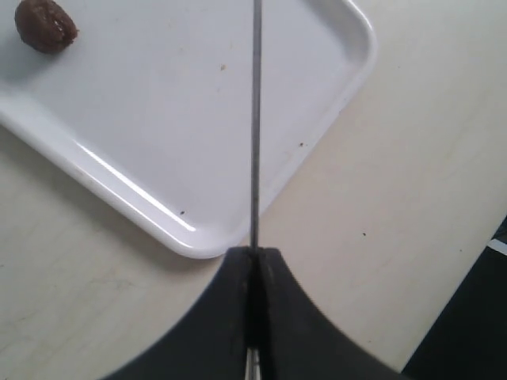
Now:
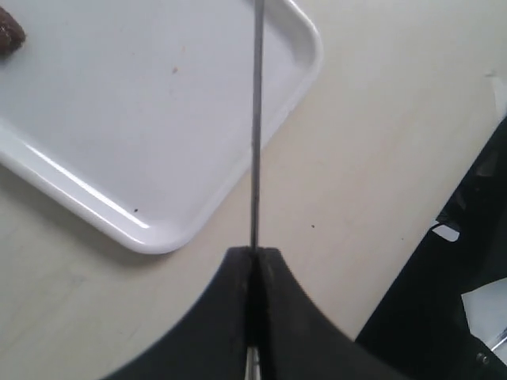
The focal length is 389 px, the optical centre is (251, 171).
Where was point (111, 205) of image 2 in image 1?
[157, 206]
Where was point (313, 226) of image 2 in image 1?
[364, 233]
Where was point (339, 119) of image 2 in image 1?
[393, 119]
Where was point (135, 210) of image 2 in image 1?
[182, 213]
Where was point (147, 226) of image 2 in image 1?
[194, 229]
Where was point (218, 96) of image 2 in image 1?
[266, 95]
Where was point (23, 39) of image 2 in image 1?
[75, 35]
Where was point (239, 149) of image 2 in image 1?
[288, 150]
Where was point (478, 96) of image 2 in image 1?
out of view
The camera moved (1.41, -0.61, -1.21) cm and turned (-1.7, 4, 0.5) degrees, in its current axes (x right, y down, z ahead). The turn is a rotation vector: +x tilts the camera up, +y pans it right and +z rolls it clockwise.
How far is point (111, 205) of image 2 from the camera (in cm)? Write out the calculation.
In image 1: (157, 206)
Lens distortion: small
With the camera's turn undone = (157, 206) rotated by (1.7, -4, -0.5) degrees = (128, 196)
Shift in x = 128 − 111 = 17 px
Pixels from centre = 128 − 251 = -123 px
Depth = (focal length × move right − pixels from centre × move ahead) / shift = (389 × 1.41 − (-123) × (-1.21)) / 17 = (548.49 − 148.83) / 17 = 399.66 / 17 = 23.5 cm
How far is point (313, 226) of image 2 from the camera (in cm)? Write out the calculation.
In image 1: (364, 233)
Lens distortion: small
With the camera's turn undone = (364, 233) rotated by (1.7, -4, -0.5) degrees = (335, 219)
Shift in x = 335 − 313 = 22 px
Pixels from centre = 335 − 251 = 84 px
Depth = (focal length × move right − pixels from centre × move ahead) / shift = (389 × 1.41 − 84 × (-1.21)) / 22 = (548.49 − (-101.64)) / 22 = 650.13 / 22 = 29.6 cm
